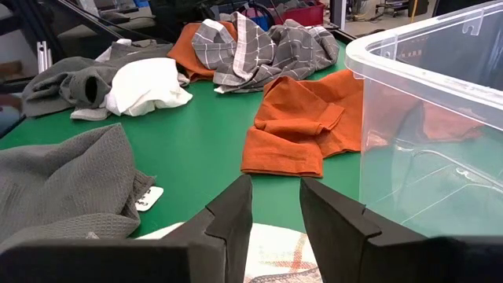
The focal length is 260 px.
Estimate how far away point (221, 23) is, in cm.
54.7
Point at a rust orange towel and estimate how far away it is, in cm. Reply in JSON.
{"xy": [306, 129], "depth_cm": 33.0}
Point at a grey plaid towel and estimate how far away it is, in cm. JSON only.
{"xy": [291, 51], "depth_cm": 48.3}
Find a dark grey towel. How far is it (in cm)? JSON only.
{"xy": [72, 85], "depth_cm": 44.4}
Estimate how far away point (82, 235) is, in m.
0.215
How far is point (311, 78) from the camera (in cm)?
49.6
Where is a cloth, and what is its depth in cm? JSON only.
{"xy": [74, 185], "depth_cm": 25.3}
